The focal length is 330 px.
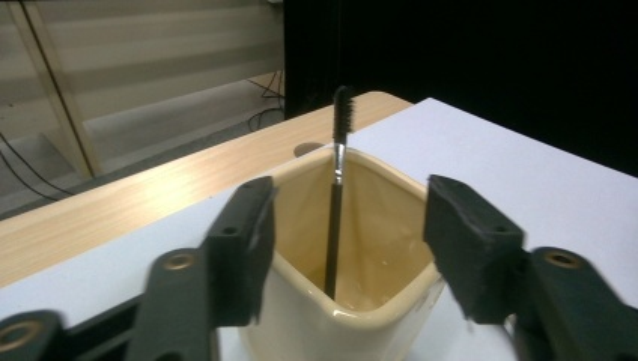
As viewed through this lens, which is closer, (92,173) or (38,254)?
(38,254)

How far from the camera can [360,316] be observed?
96mm

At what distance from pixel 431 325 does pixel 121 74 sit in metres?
1.36

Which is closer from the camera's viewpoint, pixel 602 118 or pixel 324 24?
pixel 602 118

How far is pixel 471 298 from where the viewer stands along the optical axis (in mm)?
75

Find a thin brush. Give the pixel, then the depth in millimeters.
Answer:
(336, 197), 156 millimeters

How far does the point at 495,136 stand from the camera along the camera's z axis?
444mm

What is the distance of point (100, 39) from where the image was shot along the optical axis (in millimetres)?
1097

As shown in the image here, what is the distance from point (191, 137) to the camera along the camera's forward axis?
158.6 centimetres

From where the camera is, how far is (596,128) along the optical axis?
671 millimetres

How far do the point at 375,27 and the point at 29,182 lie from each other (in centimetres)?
134.3

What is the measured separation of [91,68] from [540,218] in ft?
4.43

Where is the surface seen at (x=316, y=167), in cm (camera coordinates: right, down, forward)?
(-0.1, -0.7, 16.2)

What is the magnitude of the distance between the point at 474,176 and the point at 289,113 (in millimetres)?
1305

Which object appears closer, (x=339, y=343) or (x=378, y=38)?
(x=339, y=343)

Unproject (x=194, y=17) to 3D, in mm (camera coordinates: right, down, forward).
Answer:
(-497, -653, 1294)

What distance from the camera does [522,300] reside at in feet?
0.22

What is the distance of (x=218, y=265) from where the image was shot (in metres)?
0.07
